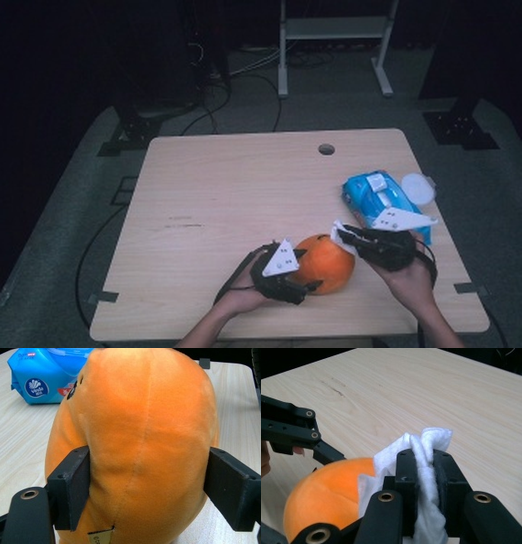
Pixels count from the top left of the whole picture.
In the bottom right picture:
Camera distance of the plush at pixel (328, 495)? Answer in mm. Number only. 114
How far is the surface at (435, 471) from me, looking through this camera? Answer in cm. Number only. 9.2
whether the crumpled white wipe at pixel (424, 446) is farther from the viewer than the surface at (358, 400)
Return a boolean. false
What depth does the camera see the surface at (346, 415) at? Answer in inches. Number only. 14.4
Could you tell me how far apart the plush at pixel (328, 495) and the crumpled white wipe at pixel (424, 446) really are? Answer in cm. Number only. 6.1
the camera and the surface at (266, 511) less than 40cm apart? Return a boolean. true
